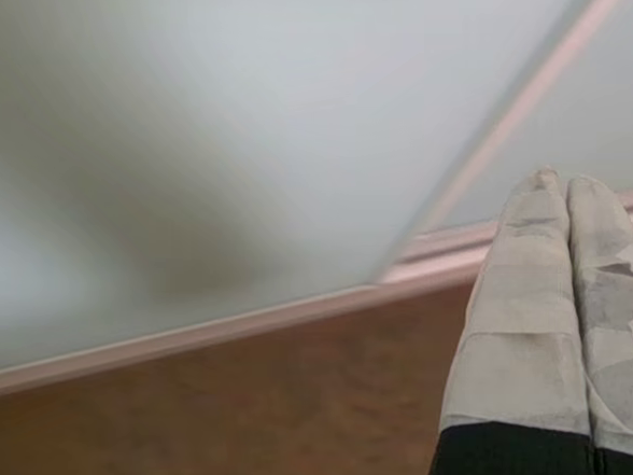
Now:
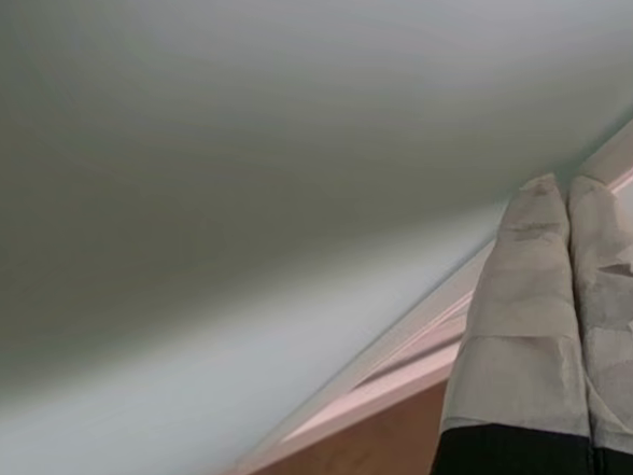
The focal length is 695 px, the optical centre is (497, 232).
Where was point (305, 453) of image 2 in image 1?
[452, 294]
